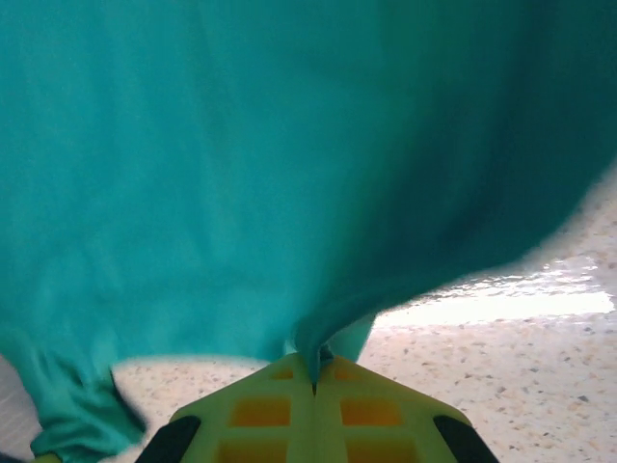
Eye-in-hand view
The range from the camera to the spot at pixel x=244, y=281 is 18.0 cm.
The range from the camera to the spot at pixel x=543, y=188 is 11.4 cm.
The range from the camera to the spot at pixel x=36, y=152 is 19.0 cm.
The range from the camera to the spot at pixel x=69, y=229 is 21.4 cm.
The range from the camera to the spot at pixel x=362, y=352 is 16.8 cm.
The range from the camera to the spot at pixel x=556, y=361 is 13.1 cm.
